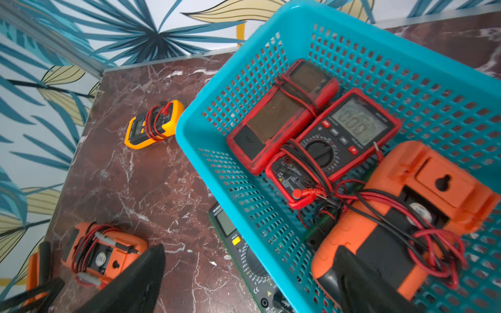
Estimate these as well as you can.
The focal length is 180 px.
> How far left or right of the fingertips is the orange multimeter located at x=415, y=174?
16.4 centimetres to the right
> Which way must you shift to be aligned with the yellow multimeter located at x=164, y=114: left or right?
left
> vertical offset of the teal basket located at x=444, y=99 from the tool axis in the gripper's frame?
5.3 centimetres up
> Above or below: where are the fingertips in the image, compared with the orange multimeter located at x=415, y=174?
below
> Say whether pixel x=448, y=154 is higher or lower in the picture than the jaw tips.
higher
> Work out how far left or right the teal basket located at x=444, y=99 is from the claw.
20.8 centimetres to the right
